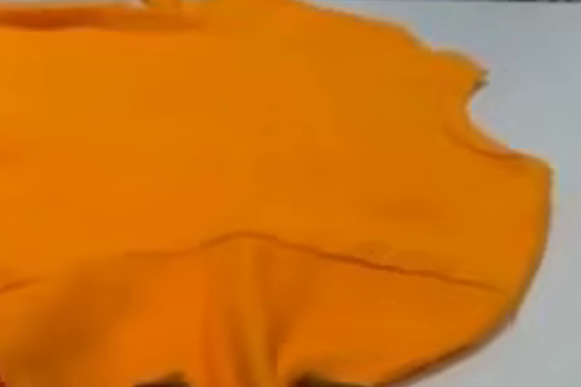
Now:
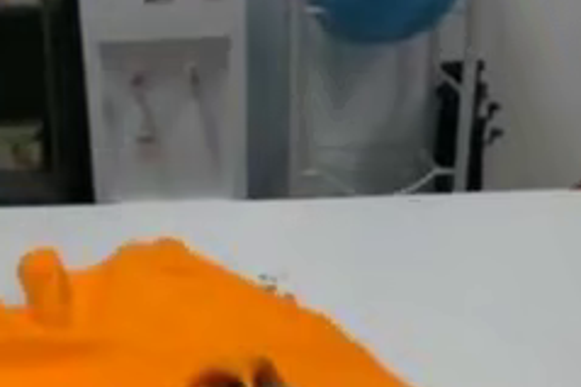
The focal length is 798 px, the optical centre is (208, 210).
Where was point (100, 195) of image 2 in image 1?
hidden
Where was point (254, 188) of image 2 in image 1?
hidden
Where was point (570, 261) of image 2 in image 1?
out of view
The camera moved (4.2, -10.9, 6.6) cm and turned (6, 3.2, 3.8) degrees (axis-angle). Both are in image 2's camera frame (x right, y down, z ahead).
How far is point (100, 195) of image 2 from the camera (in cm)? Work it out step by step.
Same point in image 1: hidden, so can't triangulate
Estimated depth ≈ 156.3 cm
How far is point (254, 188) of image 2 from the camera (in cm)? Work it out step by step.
Same point in image 1: hidden, so can't triangulate
Estimated depth ≈ 197.1 cm
